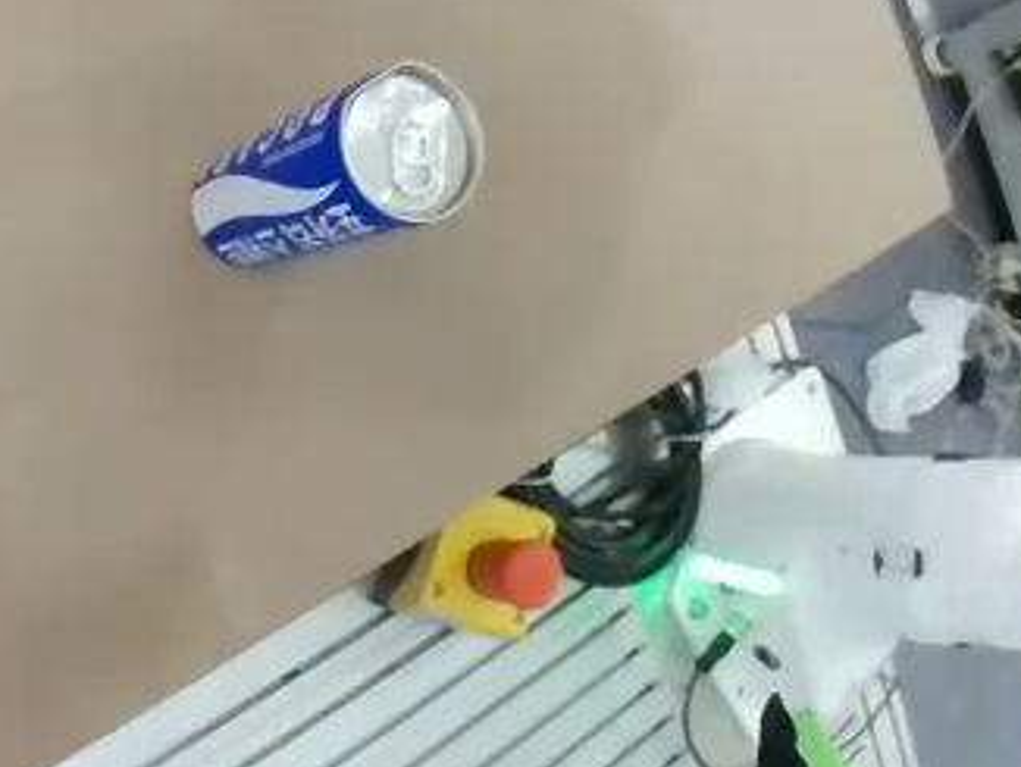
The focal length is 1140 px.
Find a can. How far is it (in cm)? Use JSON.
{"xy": [383, 154], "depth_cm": 34.2}
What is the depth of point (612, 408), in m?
0.555
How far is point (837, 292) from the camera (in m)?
2.005
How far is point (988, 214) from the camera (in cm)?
228.0
